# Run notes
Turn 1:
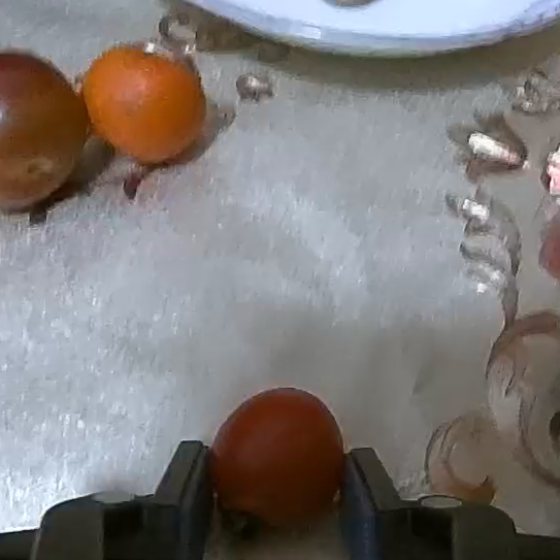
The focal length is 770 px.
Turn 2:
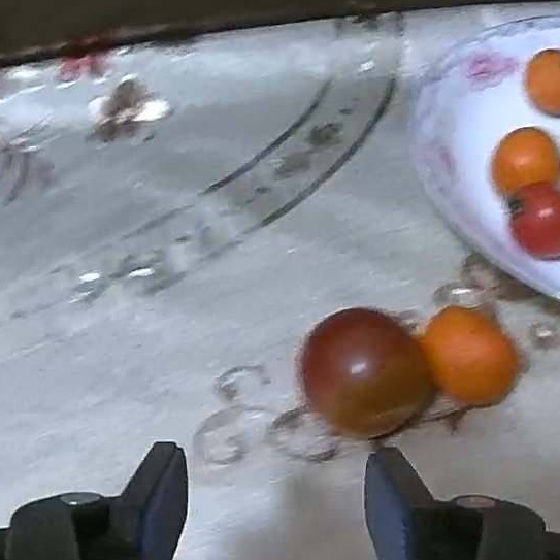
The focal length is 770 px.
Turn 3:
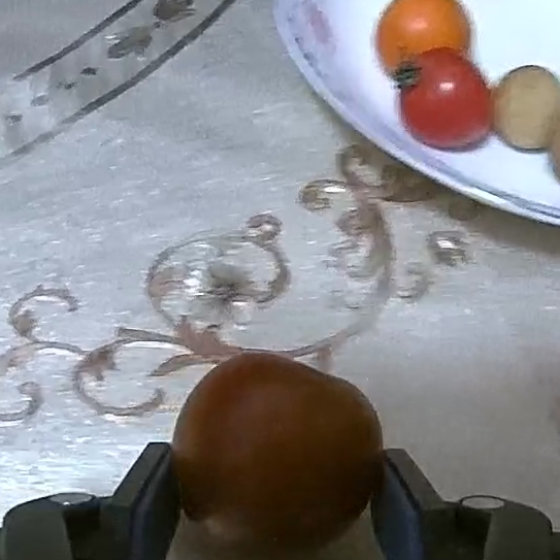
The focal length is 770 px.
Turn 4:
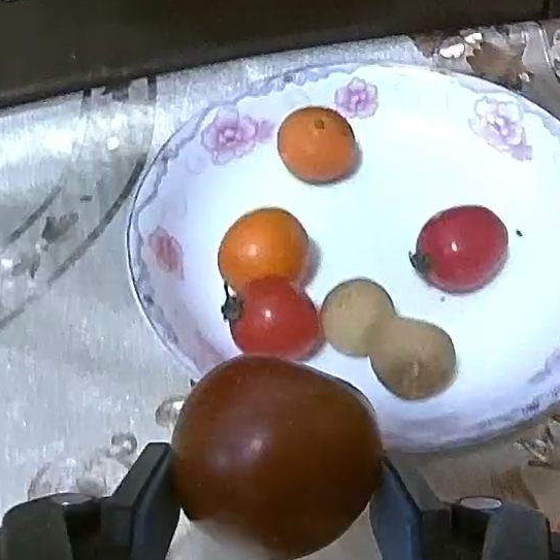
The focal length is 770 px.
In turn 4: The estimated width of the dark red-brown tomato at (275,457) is 1.5 inches.
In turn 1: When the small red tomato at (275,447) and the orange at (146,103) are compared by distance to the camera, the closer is the small red tomato.
